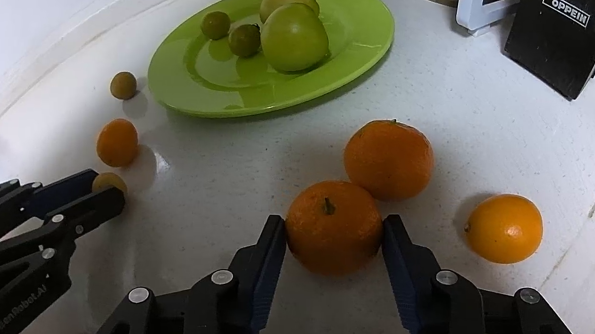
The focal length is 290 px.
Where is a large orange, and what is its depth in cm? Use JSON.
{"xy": [333, 223], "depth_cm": 10.3}
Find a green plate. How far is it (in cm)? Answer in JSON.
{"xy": [196, 76], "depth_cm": 21.7}
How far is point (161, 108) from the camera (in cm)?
20.8
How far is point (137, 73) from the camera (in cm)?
25.0
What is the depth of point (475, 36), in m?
0.246
